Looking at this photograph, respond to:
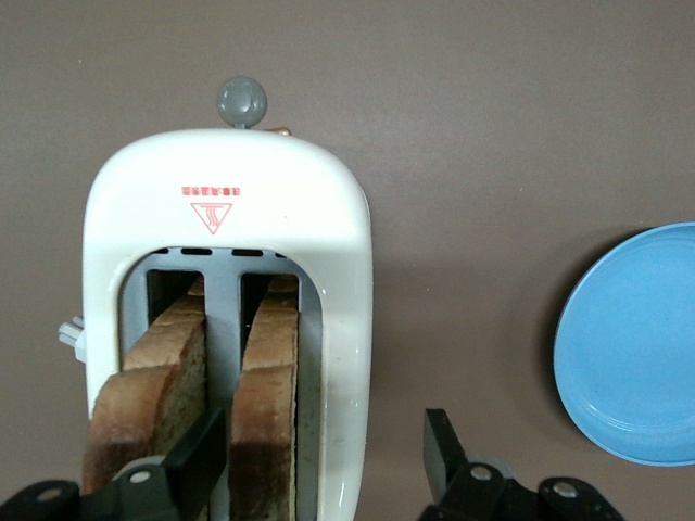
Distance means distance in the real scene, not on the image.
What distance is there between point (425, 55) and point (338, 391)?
26.0cm

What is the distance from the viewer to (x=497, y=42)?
0.317 meters

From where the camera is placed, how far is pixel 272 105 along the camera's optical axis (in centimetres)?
32.4

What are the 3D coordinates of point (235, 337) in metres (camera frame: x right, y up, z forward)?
(-0.052, -0.032, 0.188)

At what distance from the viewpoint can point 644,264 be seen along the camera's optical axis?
1.093 feet

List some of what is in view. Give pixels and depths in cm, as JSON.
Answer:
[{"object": "bench", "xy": [489, 107], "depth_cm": 32.4}, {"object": "white toaster", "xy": [326, 217], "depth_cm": 17.8}]

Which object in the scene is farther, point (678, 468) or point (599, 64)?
point (678, 468)

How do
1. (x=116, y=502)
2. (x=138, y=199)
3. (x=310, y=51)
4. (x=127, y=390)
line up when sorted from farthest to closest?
(x=310, y=51) → (x=138, y=199) → (x=127, y=390) → (x=116, y=502)

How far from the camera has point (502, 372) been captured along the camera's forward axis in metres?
0.354

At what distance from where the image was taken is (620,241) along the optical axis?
33.9 cm

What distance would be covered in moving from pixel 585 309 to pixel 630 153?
0.420 feet

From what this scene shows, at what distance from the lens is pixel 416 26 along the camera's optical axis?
315mm

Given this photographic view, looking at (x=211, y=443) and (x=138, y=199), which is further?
(x=138, y=199)

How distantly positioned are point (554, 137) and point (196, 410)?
0.315m

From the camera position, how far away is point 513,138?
0.327 meters

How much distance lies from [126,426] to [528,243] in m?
0.305

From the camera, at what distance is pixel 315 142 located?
328mm

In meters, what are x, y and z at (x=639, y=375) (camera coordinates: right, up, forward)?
(0.241, -0.092, 0.348)
